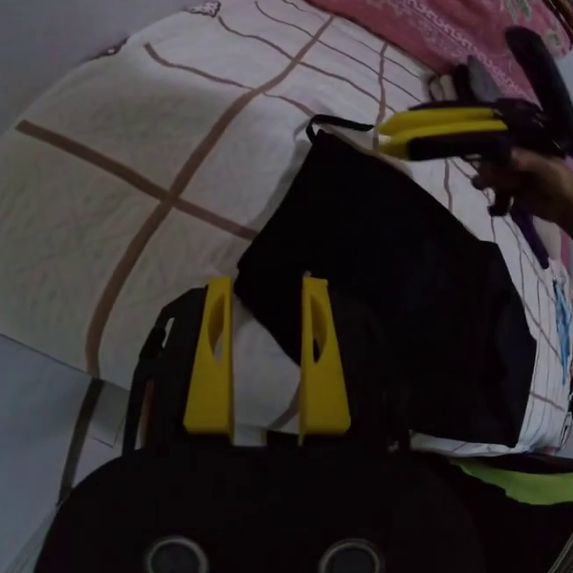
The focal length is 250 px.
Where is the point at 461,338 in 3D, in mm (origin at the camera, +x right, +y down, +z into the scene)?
(287, 83, 342)

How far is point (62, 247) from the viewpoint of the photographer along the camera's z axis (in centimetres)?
17.3

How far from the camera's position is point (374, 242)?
29.0 cm

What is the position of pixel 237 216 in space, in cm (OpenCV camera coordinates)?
(-5.3, -7.8, 26.3)

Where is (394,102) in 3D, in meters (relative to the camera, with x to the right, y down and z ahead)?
(0.283, -0.447, 0.478)

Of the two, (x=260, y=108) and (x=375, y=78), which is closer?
(x=260, y=108)

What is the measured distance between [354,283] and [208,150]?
228 millimetres

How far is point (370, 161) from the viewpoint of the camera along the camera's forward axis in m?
0.30

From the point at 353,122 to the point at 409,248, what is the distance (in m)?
0.24

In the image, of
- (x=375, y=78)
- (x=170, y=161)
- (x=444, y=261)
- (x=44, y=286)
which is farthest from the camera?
(x=375, y=78)

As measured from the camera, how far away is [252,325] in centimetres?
23.9

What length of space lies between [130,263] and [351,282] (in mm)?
234

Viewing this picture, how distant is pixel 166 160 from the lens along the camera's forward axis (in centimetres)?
22.9

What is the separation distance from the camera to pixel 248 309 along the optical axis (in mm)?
238

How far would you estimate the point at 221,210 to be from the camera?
0.840 feet

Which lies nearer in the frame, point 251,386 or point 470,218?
point 251,386

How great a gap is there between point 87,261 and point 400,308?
0.36 metres

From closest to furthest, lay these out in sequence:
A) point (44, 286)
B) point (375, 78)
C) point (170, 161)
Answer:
point (44, 286) → point (170, 161) → point (375, 78)

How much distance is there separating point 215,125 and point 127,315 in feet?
0.79

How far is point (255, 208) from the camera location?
27.1 cm

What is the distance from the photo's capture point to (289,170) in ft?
0.96

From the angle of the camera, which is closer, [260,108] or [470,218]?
[260,108]

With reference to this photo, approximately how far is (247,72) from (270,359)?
44.2 cm
